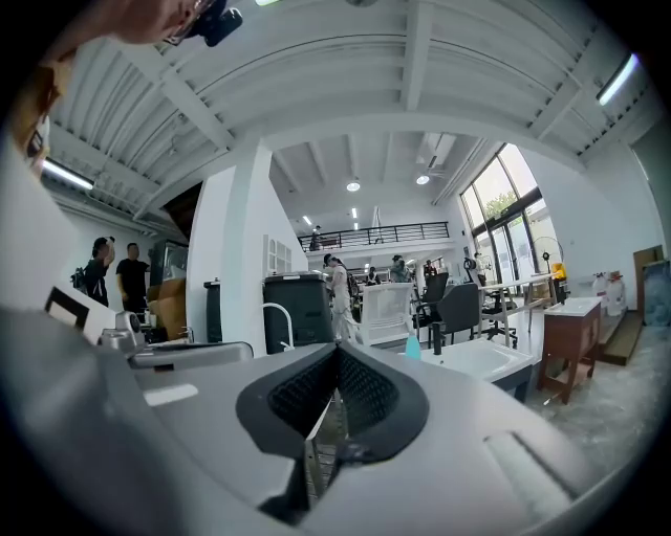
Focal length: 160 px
<question>Estimate how far from the lens the spot near column 413, row 347 is. (Unit: m)</question>
<answer>Approximately 0.72 m</answer>
<question>I want to know how far the point at column 370, row 337 is from the camera. (Unit: m)</question>
<answer>Approximately 1.20 m</answer>
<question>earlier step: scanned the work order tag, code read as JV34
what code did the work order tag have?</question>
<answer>it was JV34</answer>
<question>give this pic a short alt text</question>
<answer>gripper's view of a busy white workshop</answer>
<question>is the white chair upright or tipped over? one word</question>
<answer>upright</answer>
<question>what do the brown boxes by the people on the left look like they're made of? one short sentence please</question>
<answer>they look like they're made of cardboard.</answer>
<question>Taking 4 m as the threshold, is the point at column 281, row 192 beyond it from the camera? Yes or no?</question>
<answer>Yes</answer>
